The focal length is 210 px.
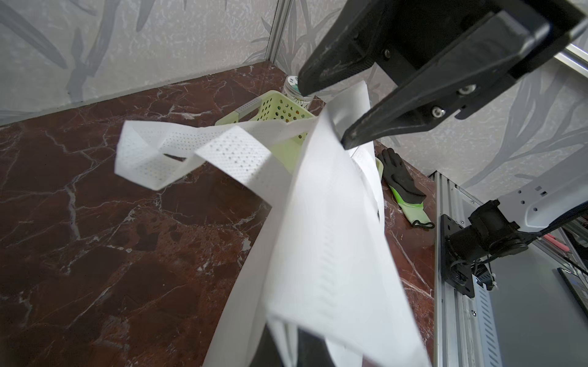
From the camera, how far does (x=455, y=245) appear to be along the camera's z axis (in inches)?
18.55

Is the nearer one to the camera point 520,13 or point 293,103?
point 520,13

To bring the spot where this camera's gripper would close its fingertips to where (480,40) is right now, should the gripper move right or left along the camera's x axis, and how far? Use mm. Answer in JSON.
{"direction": "right", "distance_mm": 80}

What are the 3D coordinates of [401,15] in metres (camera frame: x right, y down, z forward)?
(0.068, -0.098, 0.128)

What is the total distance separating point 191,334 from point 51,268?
16.8cm

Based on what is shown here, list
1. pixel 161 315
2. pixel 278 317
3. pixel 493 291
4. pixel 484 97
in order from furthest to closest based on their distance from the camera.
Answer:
1. pixel 493 291
2. pixel 161 315
3. pixel 484 97
4. pixel 278 317

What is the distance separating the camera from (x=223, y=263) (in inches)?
11.56

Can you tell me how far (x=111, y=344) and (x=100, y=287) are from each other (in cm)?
5.9

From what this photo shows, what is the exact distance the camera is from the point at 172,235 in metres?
0.292

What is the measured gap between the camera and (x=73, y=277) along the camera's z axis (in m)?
0.229

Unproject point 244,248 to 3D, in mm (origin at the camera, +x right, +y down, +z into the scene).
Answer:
(-75, 96, 318)

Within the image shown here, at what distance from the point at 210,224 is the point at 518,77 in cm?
34.4

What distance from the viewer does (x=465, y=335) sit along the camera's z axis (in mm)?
371

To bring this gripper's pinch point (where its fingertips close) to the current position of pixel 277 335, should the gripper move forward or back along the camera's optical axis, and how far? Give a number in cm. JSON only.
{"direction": "back", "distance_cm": 3.7}

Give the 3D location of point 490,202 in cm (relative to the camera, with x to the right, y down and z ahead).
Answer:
(39.3, 3.7, 40.8)

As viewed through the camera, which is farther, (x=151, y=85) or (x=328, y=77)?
(x=151, y=85)

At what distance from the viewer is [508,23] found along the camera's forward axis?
0.085 metres

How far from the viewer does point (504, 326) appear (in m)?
0.417

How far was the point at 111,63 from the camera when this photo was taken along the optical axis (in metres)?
0.395

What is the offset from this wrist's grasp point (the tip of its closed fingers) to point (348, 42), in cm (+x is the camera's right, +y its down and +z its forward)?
(3.1, -12.3, 1.8)

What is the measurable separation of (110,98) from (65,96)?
63 millimetres

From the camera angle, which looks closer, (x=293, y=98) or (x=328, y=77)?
(x=328, y=77)

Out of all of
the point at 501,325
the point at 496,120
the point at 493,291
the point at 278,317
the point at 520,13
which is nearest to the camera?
the point at 278,317

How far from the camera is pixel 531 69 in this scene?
0.100 m

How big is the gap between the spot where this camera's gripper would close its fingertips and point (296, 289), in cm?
4.6

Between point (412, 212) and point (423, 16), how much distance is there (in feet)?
1.621

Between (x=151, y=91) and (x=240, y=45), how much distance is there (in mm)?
340
